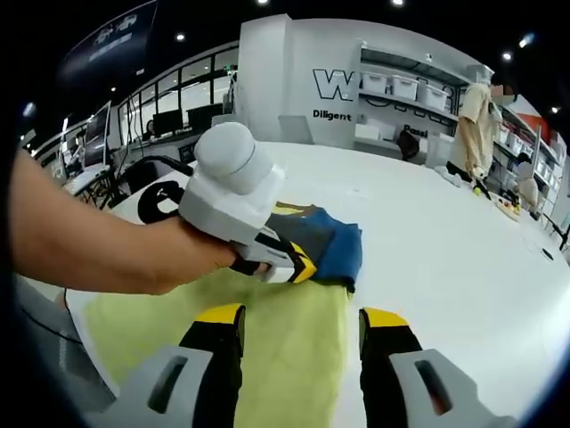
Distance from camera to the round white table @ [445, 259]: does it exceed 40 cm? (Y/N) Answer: N.
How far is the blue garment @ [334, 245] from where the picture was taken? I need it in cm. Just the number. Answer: 26.8
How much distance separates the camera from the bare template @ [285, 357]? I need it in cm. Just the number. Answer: 15.1
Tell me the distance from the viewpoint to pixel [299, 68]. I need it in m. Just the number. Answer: 1.944
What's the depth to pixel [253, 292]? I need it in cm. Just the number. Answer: 21.8
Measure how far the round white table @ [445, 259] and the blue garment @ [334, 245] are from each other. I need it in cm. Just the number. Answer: 22.3
